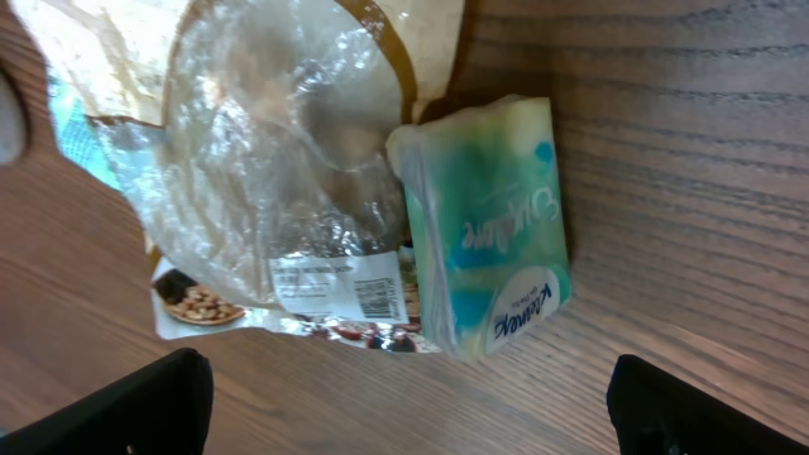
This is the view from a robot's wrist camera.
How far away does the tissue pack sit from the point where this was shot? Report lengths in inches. 4.9
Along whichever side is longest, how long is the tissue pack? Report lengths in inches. 3.0
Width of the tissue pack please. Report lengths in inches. 2.0
